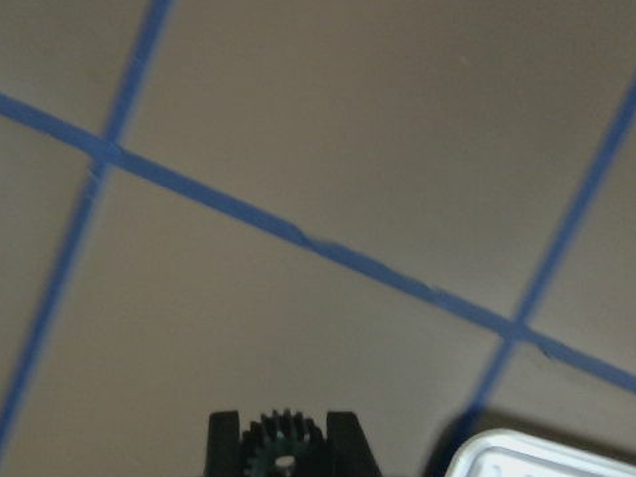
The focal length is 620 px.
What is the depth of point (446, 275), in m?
0.34
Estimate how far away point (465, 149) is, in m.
0.33
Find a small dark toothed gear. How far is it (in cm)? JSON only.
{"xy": [283, 448], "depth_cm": 13.6}
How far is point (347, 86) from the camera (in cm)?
31.9
